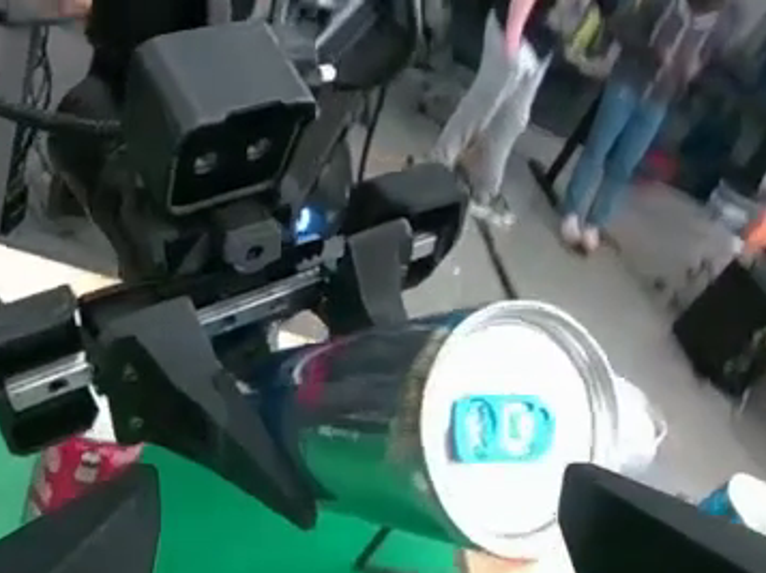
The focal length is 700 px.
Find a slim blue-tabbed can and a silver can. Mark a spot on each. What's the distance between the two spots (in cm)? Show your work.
Slim blue-tabbed can: pixel (747, 503), depth ≈ 35.7 cm
Silver can: pixel (385, 398), depth ≈ 14.6 cm
Offset in the image plane ≈ 21.9 cm
Depth offset = 35.7 - 14.6 = 21.1 cm
Distance = √(offset in the image plane² + depth offset²) = √(21.9² + 21.1²) = 30.4 cm
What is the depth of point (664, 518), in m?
0.084
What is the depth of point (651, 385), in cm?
294.1
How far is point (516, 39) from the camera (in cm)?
296.9
